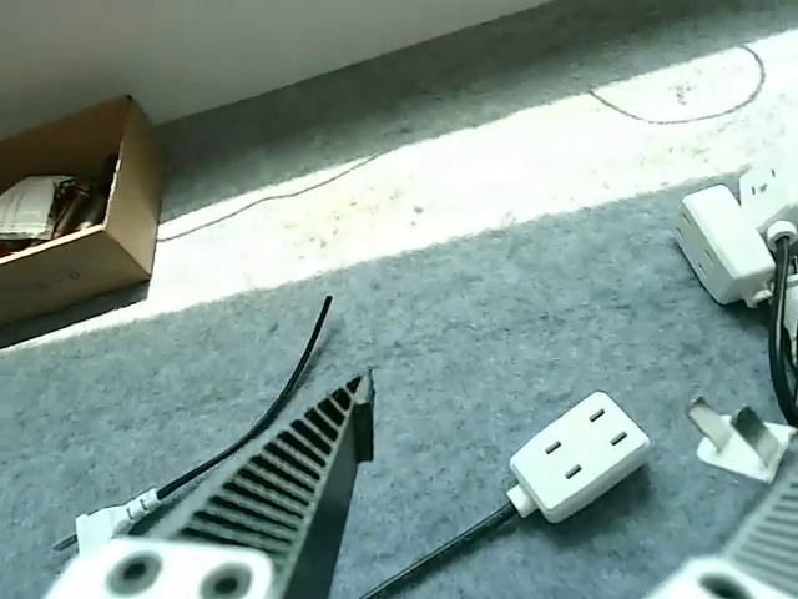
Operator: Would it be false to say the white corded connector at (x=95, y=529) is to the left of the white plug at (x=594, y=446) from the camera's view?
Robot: No
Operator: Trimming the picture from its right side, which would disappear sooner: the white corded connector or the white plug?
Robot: The white plug
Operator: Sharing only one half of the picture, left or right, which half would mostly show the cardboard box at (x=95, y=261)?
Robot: Left
